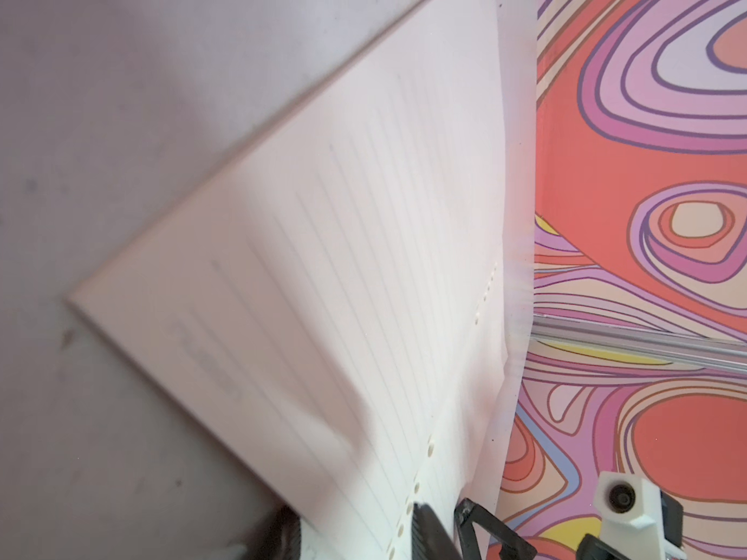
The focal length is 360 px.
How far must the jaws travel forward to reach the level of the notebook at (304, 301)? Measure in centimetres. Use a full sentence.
Measured along the approach axis, the fingertips are short of the notebook at (304, 301) by 1.1 cm.

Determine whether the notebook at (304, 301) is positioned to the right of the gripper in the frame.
no

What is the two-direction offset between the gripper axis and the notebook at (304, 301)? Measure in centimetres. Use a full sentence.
Aligning the claw with the notebook at (304, 301) in the gripper's own frame takes 1.1 cm to the left and 5.5 cm up.

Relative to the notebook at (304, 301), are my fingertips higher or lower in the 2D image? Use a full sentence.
The fingertips are lower in the 2D image.

